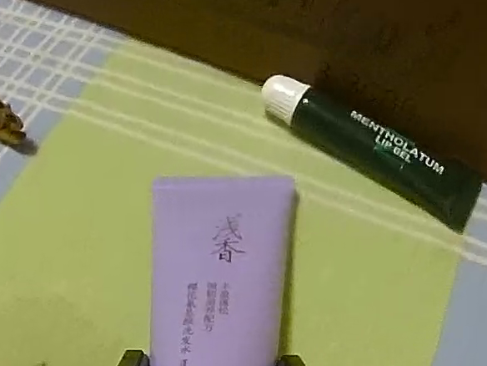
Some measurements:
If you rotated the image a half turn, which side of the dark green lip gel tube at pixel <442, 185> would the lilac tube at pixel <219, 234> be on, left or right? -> Right
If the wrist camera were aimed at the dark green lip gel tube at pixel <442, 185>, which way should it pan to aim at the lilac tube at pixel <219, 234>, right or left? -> Left
